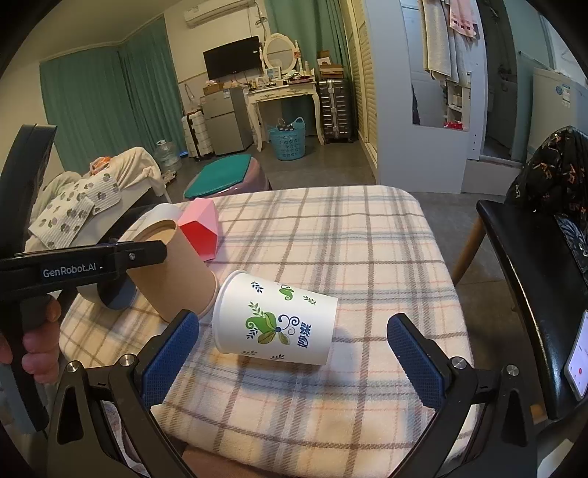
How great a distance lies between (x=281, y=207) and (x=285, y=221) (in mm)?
40

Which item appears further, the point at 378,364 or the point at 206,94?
the point at 206,94

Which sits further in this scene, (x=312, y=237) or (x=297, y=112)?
(x=297, y=112)

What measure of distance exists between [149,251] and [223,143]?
9.041 feet

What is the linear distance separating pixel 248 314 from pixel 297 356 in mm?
44

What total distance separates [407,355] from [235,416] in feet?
0.468

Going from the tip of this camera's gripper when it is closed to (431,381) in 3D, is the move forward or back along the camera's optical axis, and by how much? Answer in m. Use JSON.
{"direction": "back", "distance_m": 0.070}

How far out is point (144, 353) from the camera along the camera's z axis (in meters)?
0.066

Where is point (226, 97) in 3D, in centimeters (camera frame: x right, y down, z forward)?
(-75.6, -169.1, 206.9)

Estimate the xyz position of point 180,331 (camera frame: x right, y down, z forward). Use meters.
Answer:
(-0.050, 0.037, 0.086)

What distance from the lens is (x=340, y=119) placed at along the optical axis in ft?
6.704

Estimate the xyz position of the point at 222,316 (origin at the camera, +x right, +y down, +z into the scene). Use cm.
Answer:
(-4.8, 4.7, 14.4)

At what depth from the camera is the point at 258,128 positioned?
2294 mm

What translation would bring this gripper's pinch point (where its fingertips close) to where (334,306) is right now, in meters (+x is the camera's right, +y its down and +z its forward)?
(0.027, 0.004, 0.021)

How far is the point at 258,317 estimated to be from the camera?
143mm

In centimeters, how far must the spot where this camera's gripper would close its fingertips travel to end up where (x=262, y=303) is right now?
2.9

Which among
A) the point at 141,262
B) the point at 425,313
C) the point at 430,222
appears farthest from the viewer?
the point at 430,222

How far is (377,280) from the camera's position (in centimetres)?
22.1

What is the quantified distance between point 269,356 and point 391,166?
1359 mm

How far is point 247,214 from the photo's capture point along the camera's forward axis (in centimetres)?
36.3

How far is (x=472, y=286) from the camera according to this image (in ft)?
2.393

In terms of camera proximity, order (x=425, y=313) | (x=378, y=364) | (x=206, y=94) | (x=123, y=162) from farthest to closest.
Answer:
1. (x=206, y=94)
2. (x=123, y=162)
3. (x=425, y=313)
4. (x=378, y=364)

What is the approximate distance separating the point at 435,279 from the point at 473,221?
121.3cm

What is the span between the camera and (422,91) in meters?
0.880

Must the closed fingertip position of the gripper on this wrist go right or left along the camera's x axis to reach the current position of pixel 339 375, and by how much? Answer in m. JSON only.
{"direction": "right", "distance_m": 0.035}

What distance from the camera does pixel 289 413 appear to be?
13.9 centimetres

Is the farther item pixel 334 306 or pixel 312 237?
pixel 312 237
